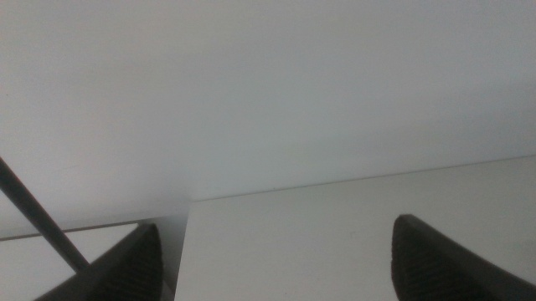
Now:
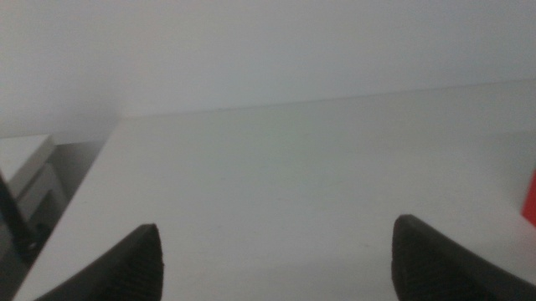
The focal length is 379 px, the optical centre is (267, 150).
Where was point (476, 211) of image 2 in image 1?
out of view
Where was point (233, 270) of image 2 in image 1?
out of view
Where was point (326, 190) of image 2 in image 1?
out of view
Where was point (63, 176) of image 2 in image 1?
hidden
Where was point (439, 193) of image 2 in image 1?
out of view
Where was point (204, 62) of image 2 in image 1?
[264, 159]
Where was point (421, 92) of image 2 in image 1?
[468, 167]
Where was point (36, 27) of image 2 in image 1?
[118, 146]
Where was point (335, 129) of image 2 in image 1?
[386, 224]
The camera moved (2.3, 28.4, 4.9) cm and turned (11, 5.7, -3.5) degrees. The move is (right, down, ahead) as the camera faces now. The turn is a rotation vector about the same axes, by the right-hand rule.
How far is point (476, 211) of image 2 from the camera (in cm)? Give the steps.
Same point in image 1: out of view, so can't triangulate
Estimated depth ≈ 37.9 cm
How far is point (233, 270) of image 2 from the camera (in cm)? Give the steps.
Same point in image 1: out of view, so can't triangulate
Estimated depth ≈ 34.5 cm
